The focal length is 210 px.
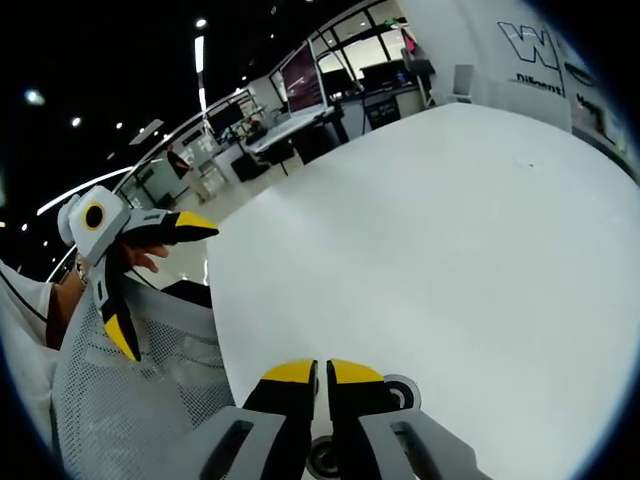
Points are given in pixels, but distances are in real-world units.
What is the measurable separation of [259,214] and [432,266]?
1.151 feet

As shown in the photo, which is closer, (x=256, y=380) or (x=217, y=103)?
(x=256, y=380)

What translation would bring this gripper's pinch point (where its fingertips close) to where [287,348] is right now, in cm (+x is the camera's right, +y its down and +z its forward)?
(-3.8, 3.0, 6.6)

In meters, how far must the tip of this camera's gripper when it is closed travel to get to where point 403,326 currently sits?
0.076

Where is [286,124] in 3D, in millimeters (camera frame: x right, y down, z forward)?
(-126, -458, 631)

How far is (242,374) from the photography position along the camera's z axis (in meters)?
0.185

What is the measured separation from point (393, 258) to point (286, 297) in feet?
0.419

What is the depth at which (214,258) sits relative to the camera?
37.5 centimetres

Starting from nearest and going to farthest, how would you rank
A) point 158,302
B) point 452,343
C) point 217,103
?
point 452,343 < point 158,302 < point 217,103

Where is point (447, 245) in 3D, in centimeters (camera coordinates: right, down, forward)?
(13.5, -1.0, 20.0)

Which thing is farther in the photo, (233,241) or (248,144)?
(248,144)

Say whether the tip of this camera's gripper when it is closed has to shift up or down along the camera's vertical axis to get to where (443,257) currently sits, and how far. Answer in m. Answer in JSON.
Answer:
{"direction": "up", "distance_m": 0.059}

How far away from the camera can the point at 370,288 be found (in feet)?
0.671

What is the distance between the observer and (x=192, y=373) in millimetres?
187

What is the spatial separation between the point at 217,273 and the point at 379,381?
33.1 cm

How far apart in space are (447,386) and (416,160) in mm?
375

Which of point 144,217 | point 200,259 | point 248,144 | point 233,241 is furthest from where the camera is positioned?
point 200,259

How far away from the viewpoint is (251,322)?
0.759 feet

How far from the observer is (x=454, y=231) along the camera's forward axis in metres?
0.208

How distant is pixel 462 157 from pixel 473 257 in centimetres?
25.2

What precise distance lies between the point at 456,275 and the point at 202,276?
2.087 meters

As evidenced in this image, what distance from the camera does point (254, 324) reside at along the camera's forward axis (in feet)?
0.745

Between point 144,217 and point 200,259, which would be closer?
point 144,217

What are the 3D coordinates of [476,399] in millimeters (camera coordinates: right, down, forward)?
(113, 106, 96)

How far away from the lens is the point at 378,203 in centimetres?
29.6

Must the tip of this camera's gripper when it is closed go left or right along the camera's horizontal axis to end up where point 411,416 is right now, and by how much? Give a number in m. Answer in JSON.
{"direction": "right", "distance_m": 0.023}

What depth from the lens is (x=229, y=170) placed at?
3155 millimetres
